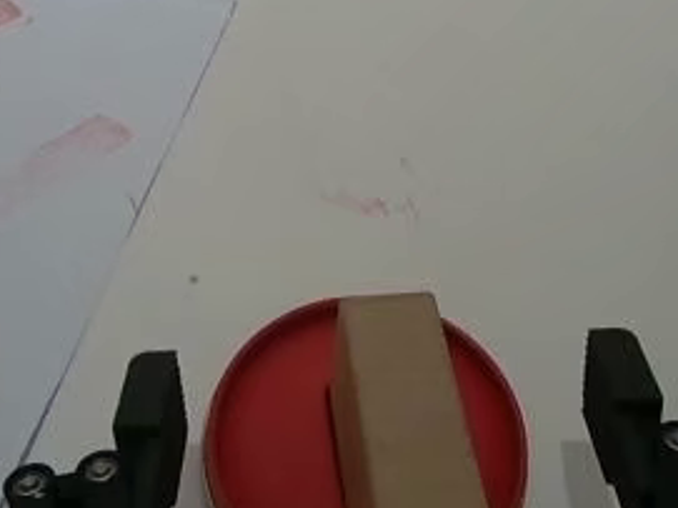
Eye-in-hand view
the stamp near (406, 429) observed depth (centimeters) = 17.3
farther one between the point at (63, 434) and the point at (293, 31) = point at (293, 31)
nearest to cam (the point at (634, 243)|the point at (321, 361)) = point at (321, 361)
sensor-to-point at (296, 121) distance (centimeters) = 26.8
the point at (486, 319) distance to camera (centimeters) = 23.6
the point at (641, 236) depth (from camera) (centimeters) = 25.5
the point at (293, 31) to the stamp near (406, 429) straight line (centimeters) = 15.1
